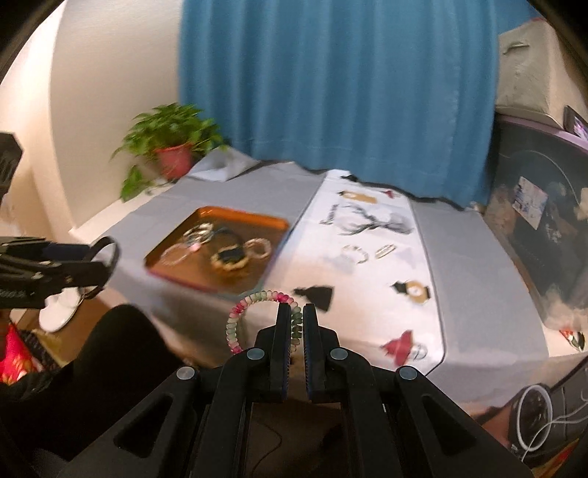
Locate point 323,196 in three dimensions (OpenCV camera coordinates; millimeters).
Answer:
(89, -161, 681)

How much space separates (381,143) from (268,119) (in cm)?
42.2

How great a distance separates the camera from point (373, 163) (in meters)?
0.709

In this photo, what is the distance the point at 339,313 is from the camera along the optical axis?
1.102 feet

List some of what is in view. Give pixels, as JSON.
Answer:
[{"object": "beaded bracelet", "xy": [232, 322]}]

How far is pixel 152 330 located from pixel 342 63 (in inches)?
37.01

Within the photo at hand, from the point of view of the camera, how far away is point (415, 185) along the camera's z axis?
26.99 inches

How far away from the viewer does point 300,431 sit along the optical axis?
0.556 meters

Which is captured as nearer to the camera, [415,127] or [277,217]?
[277,217]

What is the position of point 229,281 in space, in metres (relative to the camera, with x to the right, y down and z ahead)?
(-0.112, 0.057, 0.376)

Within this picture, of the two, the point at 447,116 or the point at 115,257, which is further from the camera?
the point at 447,116

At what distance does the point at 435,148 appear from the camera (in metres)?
0.586

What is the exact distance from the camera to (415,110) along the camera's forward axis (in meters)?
0.562

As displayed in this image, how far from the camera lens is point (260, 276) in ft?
1.283

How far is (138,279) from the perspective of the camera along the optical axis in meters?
0.381

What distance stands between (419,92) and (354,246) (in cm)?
57.2

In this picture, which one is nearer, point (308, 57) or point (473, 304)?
point (473, 304)

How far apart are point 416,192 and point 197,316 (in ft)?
2.482
